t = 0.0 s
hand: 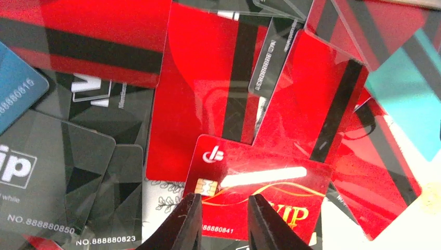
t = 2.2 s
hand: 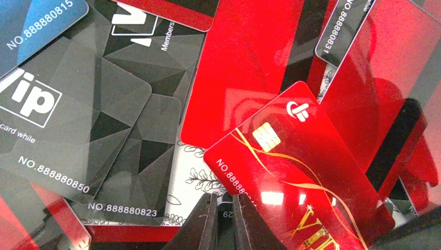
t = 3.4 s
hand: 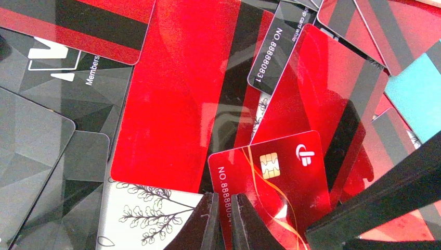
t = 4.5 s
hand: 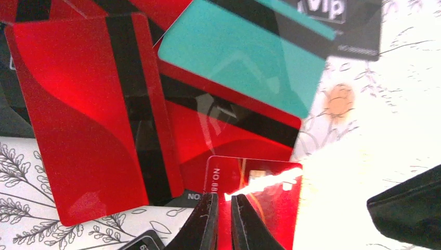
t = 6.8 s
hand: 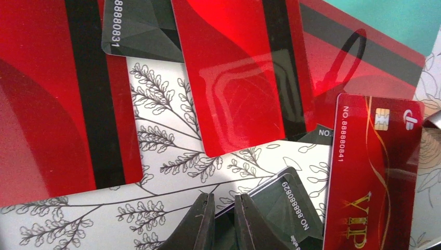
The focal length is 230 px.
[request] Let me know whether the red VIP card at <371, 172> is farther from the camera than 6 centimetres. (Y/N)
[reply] Y
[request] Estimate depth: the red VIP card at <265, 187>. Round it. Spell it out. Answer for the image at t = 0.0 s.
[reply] thirteen centimetres
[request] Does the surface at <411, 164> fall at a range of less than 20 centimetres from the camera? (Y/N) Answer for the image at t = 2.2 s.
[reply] Y
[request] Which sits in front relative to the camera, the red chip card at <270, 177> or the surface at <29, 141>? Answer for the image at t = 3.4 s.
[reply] the surface at <29, 141>
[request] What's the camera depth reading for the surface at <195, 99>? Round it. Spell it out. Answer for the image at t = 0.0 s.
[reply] eleven centimetres
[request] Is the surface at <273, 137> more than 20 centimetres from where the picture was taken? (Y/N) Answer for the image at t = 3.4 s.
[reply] N
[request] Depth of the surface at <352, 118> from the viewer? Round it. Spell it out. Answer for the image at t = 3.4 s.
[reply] eleven centimetres
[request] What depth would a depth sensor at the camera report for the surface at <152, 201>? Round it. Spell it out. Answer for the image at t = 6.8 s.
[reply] nine centimetres
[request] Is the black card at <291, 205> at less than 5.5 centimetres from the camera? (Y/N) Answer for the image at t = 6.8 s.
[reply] N
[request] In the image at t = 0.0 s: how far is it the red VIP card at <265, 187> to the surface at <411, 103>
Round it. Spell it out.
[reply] twelve centimetres
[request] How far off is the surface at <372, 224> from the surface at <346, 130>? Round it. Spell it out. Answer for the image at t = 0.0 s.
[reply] seven centimetres
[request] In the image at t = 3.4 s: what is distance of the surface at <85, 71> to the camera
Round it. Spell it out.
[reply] eight centimetres
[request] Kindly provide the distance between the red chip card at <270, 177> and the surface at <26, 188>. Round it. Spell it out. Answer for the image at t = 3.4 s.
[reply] nine centimetres
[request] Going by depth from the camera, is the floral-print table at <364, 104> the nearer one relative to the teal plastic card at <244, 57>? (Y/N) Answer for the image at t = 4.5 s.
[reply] N
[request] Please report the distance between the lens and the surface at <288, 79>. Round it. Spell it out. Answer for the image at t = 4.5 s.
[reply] twelve centimetres
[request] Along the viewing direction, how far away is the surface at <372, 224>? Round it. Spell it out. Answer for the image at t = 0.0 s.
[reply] fifteen centimetres
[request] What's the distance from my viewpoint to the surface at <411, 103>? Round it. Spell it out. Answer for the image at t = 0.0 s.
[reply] fifteen centimetres
